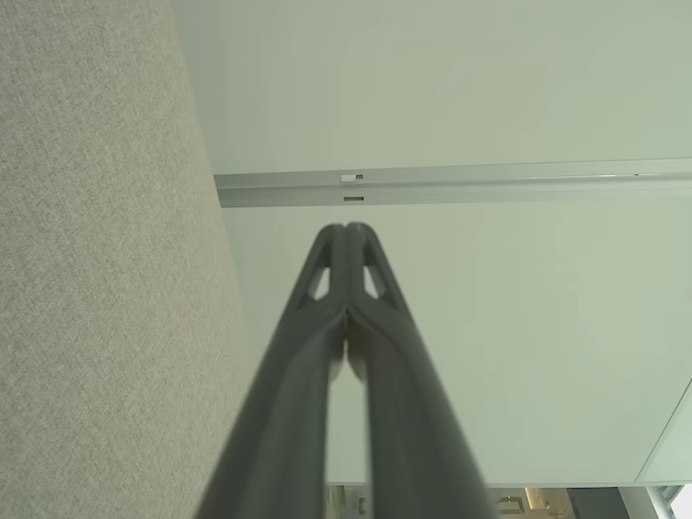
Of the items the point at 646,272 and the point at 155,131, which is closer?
the point at 155,131

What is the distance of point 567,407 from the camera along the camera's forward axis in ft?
3.509

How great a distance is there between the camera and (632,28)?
589 mm

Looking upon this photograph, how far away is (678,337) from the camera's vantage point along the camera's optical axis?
3.030 feet

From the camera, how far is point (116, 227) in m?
0.255

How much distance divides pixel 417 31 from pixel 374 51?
0.064 meters

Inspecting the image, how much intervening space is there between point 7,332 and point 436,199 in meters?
0.665

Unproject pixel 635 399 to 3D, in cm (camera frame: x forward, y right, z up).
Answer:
(103.8, 61.9, -29.6)

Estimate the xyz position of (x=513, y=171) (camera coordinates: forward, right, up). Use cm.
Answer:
(72.7, 26.3, 13.8)

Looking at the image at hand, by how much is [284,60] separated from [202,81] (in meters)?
0.129

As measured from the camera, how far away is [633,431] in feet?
3.618

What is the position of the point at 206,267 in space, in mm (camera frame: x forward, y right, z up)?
(395, -116, -6)

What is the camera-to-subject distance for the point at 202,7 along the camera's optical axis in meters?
0.605

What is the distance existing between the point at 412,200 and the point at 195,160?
47.2cm

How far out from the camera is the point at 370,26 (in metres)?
0.611

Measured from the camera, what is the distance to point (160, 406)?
0.312 meters

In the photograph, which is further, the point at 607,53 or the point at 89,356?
the point at 607,53

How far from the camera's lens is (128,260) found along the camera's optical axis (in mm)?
268

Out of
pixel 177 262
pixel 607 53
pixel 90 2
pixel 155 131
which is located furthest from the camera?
pixel 607 53

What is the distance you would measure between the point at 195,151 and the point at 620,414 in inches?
43.20

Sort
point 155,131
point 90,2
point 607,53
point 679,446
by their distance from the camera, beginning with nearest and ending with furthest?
point 90,2 → point 155,131 → point 607,53 → point 679,446

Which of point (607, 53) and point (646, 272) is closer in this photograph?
point (607, 53)

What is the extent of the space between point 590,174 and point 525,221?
0.400 ft
